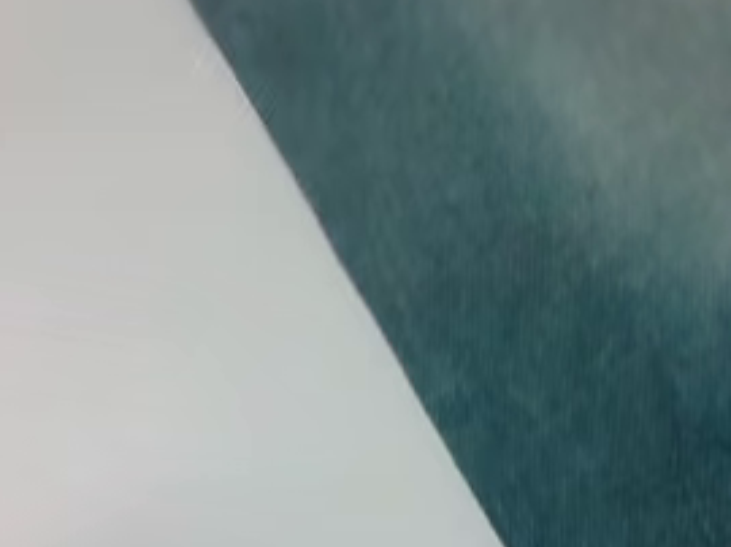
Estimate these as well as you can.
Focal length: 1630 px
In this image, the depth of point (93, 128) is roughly 291 mm.
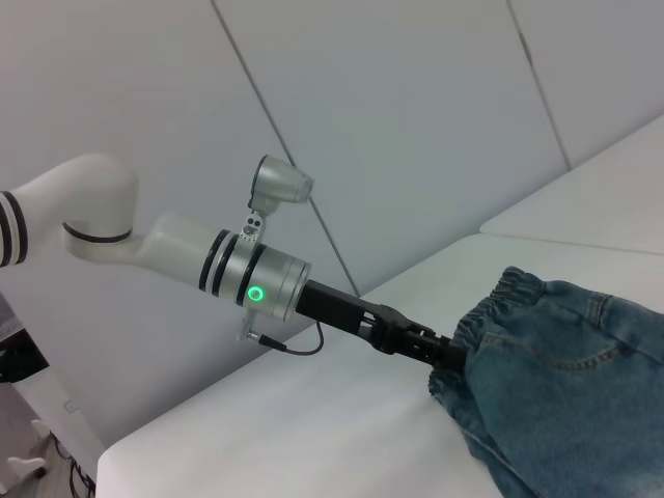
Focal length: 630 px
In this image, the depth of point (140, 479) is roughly 659 mm.
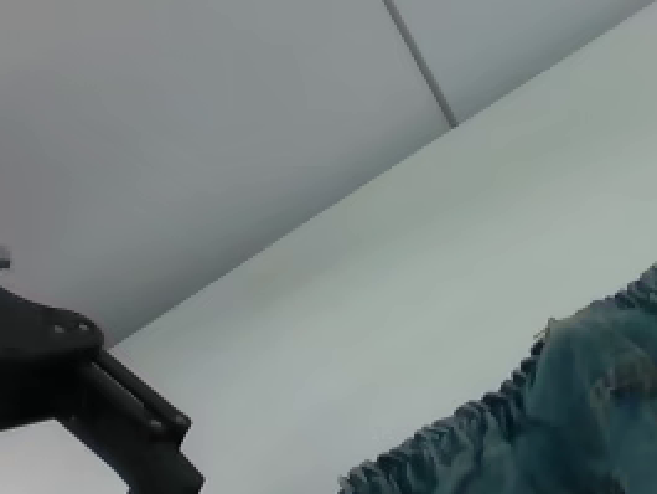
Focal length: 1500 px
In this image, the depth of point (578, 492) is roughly 454 mm.
